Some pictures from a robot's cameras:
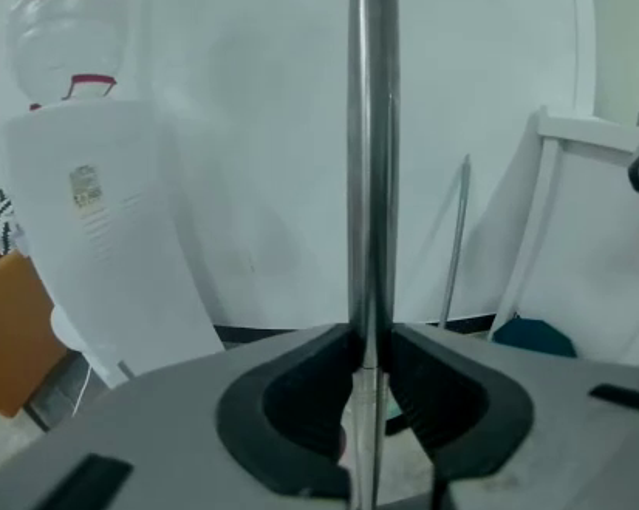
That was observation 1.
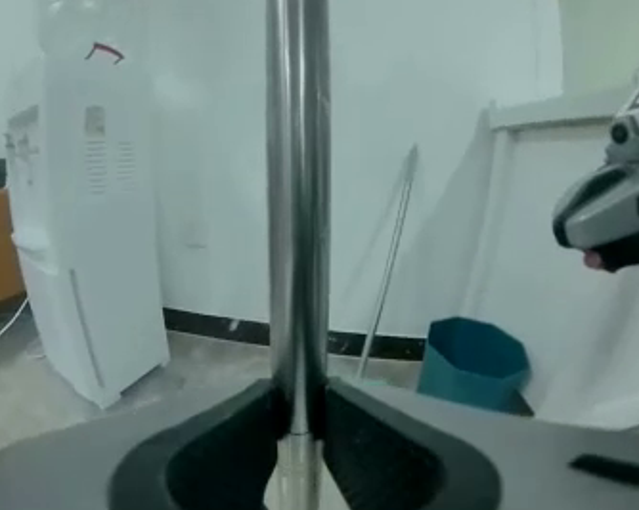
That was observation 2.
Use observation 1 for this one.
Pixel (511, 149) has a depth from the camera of 0.430 m.
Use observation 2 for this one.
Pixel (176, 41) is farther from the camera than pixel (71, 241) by 0.186 m.
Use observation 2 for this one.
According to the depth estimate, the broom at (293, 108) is 0.077 m from the camera.
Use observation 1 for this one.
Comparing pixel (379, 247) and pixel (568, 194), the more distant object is pixel (568, 194).
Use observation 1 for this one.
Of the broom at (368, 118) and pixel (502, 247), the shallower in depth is the broom at (368, 118).
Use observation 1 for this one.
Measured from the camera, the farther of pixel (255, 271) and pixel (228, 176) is pixel (255, 271).
